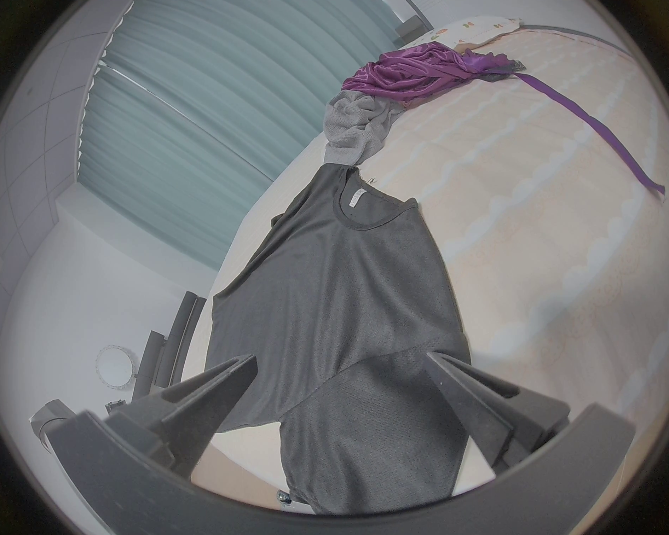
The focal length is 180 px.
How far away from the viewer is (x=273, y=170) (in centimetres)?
148.7

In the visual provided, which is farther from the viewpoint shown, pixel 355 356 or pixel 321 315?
pixel 321 315

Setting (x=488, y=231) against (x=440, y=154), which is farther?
(x=440, y=154)

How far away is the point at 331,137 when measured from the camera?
1.075 ft

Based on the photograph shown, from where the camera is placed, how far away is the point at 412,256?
0.484ft

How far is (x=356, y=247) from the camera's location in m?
0.205

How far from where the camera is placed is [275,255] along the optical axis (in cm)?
38.7

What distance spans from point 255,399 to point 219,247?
240.9cm

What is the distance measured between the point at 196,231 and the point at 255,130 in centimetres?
140.6

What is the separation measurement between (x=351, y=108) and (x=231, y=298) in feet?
1.804

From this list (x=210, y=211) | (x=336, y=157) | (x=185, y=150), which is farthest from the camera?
(x=210, y=211)

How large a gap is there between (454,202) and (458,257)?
5.9 centimetres

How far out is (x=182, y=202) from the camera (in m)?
1.576

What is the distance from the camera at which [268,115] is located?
112.9 cm

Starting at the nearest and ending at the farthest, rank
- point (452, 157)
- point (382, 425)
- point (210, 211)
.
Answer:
point (382, 425)
point (452, 157)
point (210, 211)

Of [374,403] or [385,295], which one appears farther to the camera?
[385,295]

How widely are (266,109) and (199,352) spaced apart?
1623 millimetres

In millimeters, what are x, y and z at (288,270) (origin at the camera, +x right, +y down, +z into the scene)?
(-78, 5, 304)

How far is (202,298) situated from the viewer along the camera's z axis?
2017 mm

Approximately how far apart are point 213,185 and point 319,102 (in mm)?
1244

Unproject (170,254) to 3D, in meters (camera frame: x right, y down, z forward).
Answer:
(-2.118, -0.166, 1.873)

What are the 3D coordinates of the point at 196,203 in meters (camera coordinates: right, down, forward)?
(-1.476, -0.687, 1.619)

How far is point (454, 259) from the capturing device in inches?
4.87
